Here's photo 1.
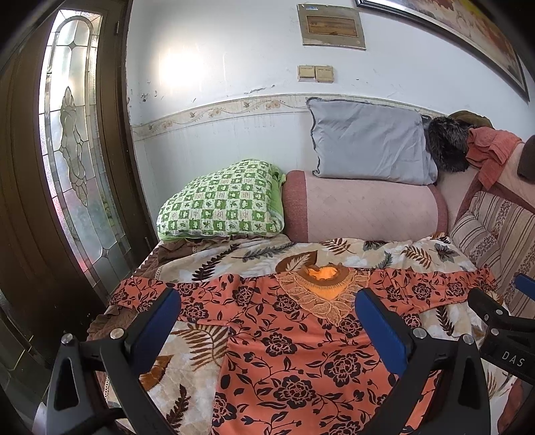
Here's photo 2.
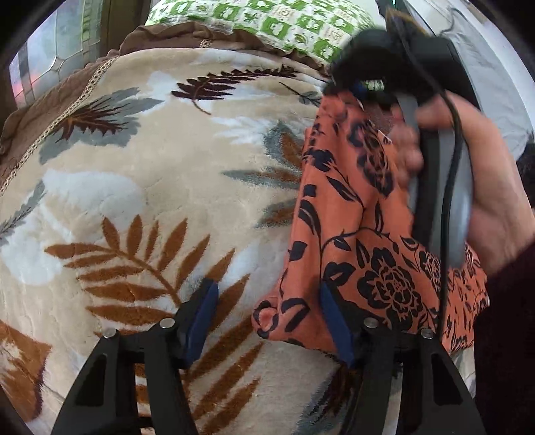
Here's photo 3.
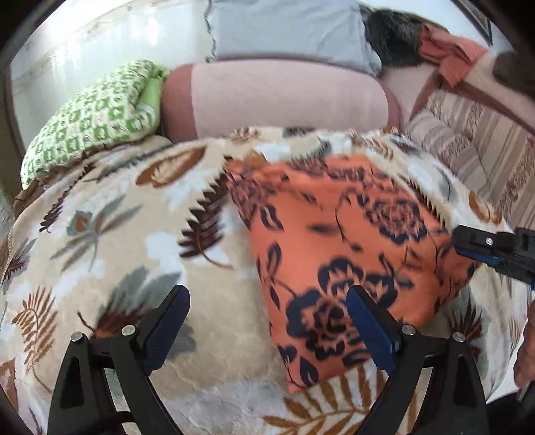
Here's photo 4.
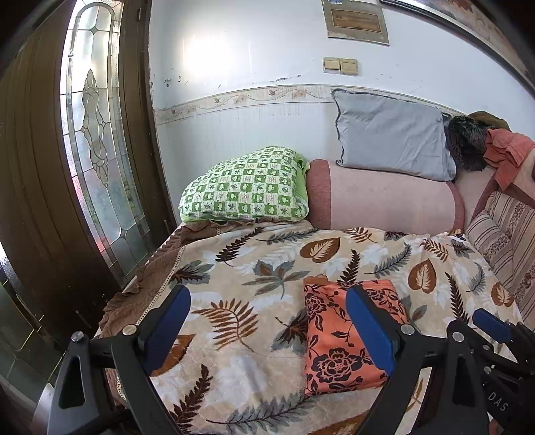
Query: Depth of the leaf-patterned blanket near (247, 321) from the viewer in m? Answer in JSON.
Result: {"estimate_m": 0.433}
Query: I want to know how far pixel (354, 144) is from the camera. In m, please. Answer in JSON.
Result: {"estimate_m": 0.785}
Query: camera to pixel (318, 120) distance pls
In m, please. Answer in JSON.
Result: {"estimate_m": 0.886}
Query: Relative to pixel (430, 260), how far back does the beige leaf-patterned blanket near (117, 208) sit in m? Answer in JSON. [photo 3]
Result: {"estimate_m": 0.119}
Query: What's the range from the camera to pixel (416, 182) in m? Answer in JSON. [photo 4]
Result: {"estimate_m": 0.721}
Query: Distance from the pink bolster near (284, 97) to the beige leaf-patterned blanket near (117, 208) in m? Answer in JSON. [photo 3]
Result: {"estimate_m": 0.482}
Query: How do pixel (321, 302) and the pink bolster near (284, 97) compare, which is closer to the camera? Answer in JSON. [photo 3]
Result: {"estimate": "pixel (321, 302)"}
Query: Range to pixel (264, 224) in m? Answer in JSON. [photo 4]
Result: {"estimate_m": 0.746}
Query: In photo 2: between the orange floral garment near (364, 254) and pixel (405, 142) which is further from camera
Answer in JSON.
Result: {"estimate": "orange floral garment near (364, 254)"}
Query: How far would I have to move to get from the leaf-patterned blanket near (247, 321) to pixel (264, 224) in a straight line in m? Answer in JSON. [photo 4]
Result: {"estimate_m": 0.389}
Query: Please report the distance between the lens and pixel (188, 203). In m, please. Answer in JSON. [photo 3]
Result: {"estimate_m": 0.282}
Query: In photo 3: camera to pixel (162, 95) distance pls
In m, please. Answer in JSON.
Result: {"estimate_m": 0.431}
